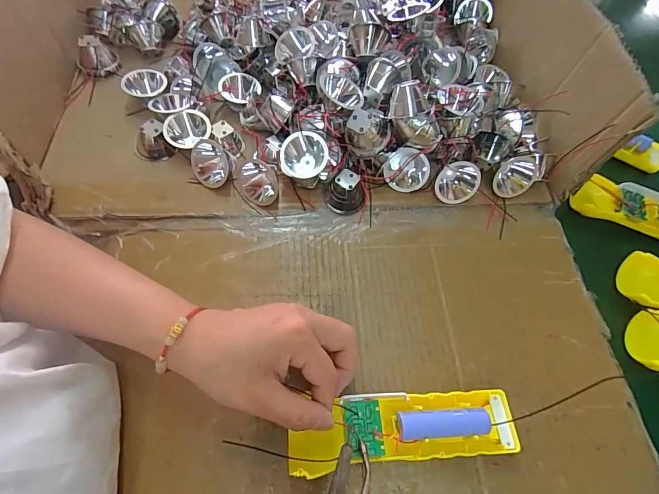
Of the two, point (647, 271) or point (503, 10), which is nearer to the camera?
point (647, 271)

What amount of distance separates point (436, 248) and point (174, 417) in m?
0.260

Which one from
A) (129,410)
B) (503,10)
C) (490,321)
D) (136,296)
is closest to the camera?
(136,296)

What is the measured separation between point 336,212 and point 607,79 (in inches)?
9.89

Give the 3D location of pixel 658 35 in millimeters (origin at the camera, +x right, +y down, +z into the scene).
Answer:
(1797, -1155, 2011)

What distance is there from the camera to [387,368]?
294 mm

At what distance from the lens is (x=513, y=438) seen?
0.257m

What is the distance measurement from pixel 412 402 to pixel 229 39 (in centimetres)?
40.3

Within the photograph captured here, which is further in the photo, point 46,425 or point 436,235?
point 436,235

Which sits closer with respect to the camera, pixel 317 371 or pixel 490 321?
pixel 317 371

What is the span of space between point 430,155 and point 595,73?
0.486 ft

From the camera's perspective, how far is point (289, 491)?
0.835 ft

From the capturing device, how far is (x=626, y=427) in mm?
269

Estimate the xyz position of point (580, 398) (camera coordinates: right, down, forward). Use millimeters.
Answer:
(190, 114, 279)

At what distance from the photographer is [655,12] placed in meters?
1.871

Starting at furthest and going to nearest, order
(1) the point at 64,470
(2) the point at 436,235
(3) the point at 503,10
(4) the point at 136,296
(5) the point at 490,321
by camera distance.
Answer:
(3) the point at 503,10
(2) the point at 436,235
(5) the point at 490,321
(4) the point at 136,296
(1) the point at 64,470

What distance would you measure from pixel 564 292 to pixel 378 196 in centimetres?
18.7

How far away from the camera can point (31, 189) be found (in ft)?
0.989

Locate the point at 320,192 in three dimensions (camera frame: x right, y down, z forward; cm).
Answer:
(-0.9, -5.4, 36.6)

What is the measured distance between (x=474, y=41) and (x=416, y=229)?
0.256m

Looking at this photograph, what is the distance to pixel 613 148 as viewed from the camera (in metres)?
0.300

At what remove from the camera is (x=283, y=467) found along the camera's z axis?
0.261 metres

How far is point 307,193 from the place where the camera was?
0.364m
